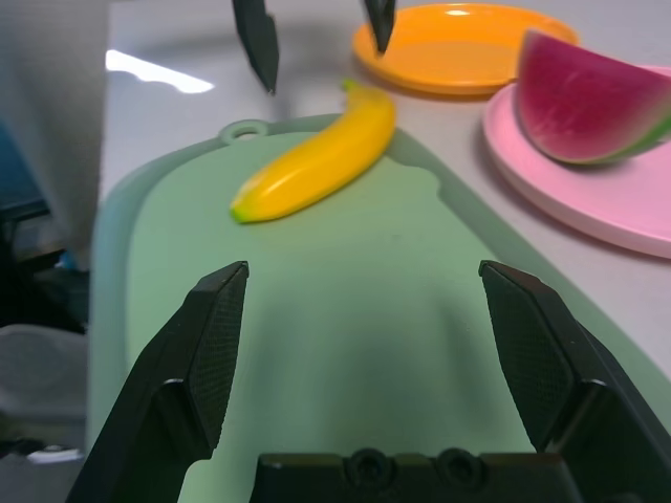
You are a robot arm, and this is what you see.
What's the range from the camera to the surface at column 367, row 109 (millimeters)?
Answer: 259
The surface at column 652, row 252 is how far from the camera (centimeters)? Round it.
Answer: 19
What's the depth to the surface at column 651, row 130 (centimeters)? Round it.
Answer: 20
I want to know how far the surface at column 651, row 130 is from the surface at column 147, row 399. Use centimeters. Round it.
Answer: 24
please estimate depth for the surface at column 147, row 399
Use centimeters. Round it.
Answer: 7
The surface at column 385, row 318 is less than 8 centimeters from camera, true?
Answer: no
